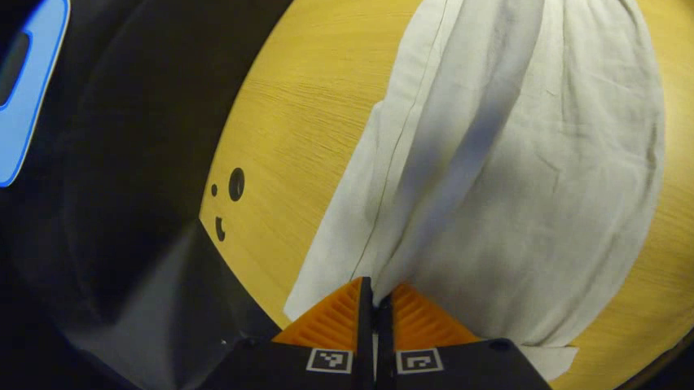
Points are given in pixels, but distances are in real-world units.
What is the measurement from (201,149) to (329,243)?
1.145ft

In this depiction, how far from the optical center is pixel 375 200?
0.210 meters

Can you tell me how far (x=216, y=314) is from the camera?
1.467 ft

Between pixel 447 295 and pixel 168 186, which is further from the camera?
pixel 168 186

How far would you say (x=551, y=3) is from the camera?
0.103 metres

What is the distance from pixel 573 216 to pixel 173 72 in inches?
19.93

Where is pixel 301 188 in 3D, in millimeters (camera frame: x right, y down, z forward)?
(-49, -7, 281)

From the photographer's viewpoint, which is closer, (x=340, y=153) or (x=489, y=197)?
(x=489, y=197)

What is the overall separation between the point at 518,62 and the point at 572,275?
0.557 feet

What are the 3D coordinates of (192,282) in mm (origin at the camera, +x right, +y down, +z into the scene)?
(-317, 212, 440)

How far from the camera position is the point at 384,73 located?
231 mm

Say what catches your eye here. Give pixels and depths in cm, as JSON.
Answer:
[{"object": "worktop", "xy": [312, 95], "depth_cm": 29.6}, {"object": "pale trousers", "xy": [507, 136], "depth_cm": 14.2}]

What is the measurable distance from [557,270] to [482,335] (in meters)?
0.071

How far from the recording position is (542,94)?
0.126 metres

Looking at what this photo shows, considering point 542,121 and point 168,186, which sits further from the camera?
point 168,186

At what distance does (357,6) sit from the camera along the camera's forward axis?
0.276 meters

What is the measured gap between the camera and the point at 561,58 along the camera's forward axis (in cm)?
11.1

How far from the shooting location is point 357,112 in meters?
0.244
